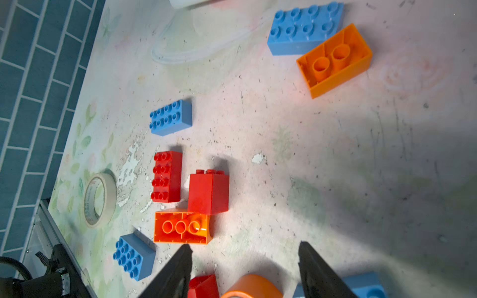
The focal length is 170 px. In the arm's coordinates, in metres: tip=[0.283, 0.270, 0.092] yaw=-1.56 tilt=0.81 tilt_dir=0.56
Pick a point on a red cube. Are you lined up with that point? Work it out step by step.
Red cube: pixel (209, 183)
Where the gripper would land if lowered vertically: (281, 226)
Error right in the image ≈ -0.063 m
Error up in the image ≈ 0.038 m
Image right, in the arm's axes = (cos(yaw), sin(yaw)) = (cos(-1.56), sin(-1.56)) = (0.011, -1.000)
Image up, in the arm's axes = (-sin(yaw), cos(yaw)) = (1.000, 0.011)
Move = error right × image right + error up × image up = -0.063 × (0.011, -1.000) + 0.038 × (1.000, 0.011) = (0.037, 0.063) m
New position = tip + move = (0.283, 0.270) + (0.037, 0.063) = (0.320, 0.333) m
Length of the move = √(0.037² + 0.063²) = 0.073 m
Lined up (within 0.02 m)? 0.073 ≥ 0.02, so no
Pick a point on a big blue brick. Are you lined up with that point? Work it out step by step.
Big blue brick: pixel (303, 27)
Where the gripper would land if lowered vertically: (281, 226)
Error right in the image ≈ 0.037 m
Error up in the image ≈ 0.170 m
Image right, in the arm's axes = (cos(yaw), sin(yaw)) = (cos(-1.56), sin(-1.56)) = (0.011, -1.000)
Image up, in the arm's axes = (-sin(yaw), cos(yaw)) = (1.000, 0.011)
Move = error right × image right + error up × image up = 0.037 × (0.011, -1.000) + 0.170 × (1.000, 0.011) = (0.170, -0.035) m
New position = tip + move = (0.283, 0.270) + (0.170, -0.035) = (0.453, 0.235) m
Length of the move = √(0.170² + (-0.035)²) = 0.174 m
Lined up (within 0.02 m)? 0.174 ≥ 0.02, so no
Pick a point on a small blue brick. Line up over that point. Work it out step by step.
Small blue brick: pixel (135, 256)
Where the gripper would land if lowered vertically: (281, 226)
Error right in the image ≈ -0.204 m
Error up in the image ≈ -0.053 m
Image right, in the arm's axes = (cos(yaw), sin(yaw)) = (cos(-1.56), sin(-1.56)) = (0.011, -1.000)
Image up, in the arm's axes = (-sin(yaw), cos(yaw)) = (1.000, 0.011)
Move = error right × image right + error up × image up = -0.204 × (0.011, -1.000) + (-0.053) × (1.000, 0.011) = (-0.055, 0.203) m
New position = tip + move = (0.283, 0.270) + (-0.055, 0.203) = (0.228, 0.473) m
Length of the move = √((-0.055)² + 0.203²) = 0.210 m
Lined up to begin with (within 0.02 m)? 0.210 ≥ 0.02, so no
